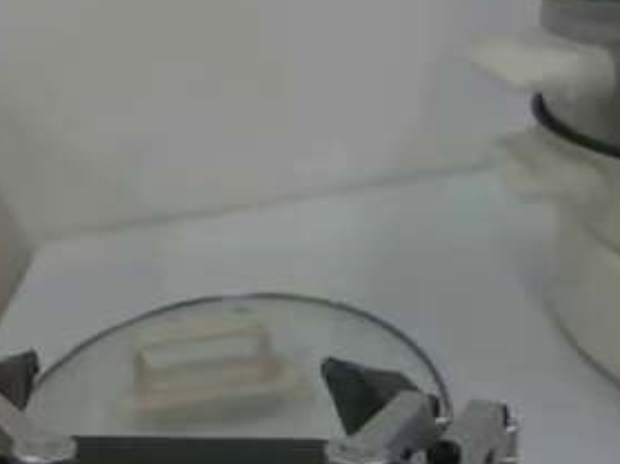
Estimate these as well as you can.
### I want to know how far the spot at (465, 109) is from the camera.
744 millimetres

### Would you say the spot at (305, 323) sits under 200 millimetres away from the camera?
no

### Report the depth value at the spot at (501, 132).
758 millimetres

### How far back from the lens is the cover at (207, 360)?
437 millimetres

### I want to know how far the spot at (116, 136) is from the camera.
721 millimetres

